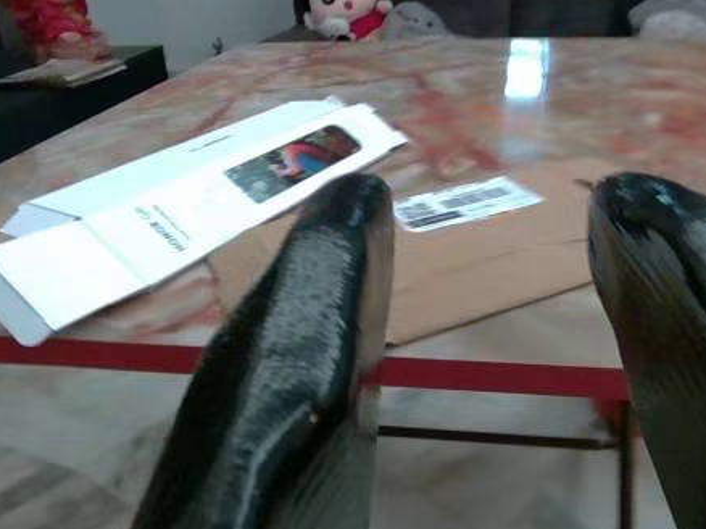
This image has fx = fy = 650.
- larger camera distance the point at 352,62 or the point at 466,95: point at 352,62
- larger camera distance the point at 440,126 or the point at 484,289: point at 440,126
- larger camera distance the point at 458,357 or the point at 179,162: point at 179,162
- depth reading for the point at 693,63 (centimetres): 82.6
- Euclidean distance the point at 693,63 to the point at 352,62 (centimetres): 46.8
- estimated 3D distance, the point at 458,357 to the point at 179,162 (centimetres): 26.3
